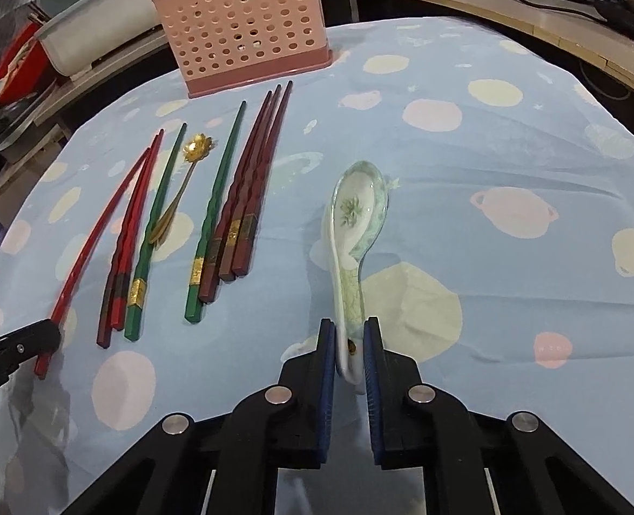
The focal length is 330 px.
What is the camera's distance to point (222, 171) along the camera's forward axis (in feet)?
0.772

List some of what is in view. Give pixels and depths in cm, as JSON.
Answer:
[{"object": "pink holder", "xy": [246, 31], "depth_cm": 29.8}, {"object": "white ceramic spoon", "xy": [357, 209], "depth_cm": 17.3}, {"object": "grey tub", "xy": [106, 20], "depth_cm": 48.2}]

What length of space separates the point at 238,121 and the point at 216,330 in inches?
8.08

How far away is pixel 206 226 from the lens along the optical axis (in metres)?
0.201

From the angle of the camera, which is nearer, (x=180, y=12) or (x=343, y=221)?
(x=343, y=221)

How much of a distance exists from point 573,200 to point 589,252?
41 millimetres

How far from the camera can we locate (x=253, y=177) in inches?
8.71

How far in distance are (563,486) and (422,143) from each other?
0.212 m

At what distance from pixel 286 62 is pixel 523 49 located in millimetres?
299

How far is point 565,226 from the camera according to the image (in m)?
0.148

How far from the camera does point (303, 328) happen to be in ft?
0.494

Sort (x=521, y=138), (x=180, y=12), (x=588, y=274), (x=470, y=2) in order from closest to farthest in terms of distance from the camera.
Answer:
(x=588, y=274)
(x=521, y=138)
(x=180, y=12)
(x=470, y=2)

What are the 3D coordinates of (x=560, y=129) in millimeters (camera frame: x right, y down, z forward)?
(189, -100, 197)

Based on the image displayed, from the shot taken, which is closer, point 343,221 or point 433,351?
point 433,351

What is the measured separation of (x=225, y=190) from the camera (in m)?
0.227

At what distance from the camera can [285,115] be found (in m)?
0.273

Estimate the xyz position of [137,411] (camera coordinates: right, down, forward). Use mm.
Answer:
(-93, 78, 140)

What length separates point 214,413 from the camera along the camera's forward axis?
133 millimetres
